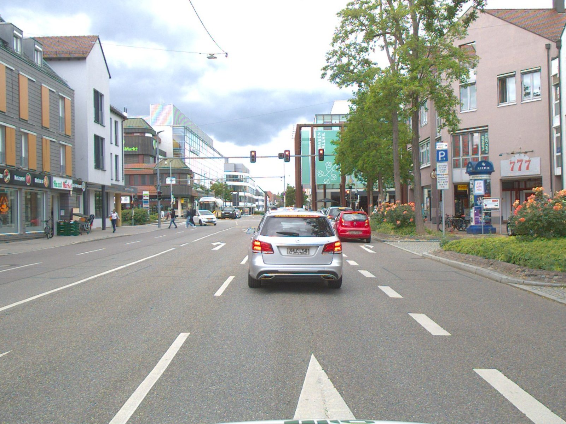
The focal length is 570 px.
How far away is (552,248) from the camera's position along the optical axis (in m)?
13.1

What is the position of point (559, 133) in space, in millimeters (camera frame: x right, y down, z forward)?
(19012, -5140, 38694)

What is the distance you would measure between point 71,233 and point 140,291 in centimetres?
2741

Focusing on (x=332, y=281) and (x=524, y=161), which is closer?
(x=332, y=281)

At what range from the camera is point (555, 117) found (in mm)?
39099

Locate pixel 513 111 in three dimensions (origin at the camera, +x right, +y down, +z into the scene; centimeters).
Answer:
(1699, -707, 4167)

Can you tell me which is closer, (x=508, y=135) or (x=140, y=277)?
(x=140, y=277)

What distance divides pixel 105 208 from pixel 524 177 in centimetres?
3190

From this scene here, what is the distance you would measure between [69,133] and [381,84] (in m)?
20.1

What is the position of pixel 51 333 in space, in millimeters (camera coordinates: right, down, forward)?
(-2800, 1394, 6996)

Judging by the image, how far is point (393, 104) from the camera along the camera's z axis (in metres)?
31.4

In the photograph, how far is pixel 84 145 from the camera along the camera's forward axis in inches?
1576

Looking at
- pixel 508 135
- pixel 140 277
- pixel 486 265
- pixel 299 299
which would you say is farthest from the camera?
pixel 508 135

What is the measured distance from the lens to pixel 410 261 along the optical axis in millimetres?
17226

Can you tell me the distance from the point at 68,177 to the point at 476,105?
3008 centimetres

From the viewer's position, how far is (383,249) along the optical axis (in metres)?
22.2

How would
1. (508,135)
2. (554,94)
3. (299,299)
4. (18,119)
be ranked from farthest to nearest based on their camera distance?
(508,135)
(554,94)
(18,119)
(299,299)

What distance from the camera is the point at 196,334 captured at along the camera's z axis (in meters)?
7.01

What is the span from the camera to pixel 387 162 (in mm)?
37369

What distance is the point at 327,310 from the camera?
8670 millimetres

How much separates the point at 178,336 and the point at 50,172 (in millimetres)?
29257

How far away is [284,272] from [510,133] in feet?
119

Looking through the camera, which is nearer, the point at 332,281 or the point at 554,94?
the point at 332,281
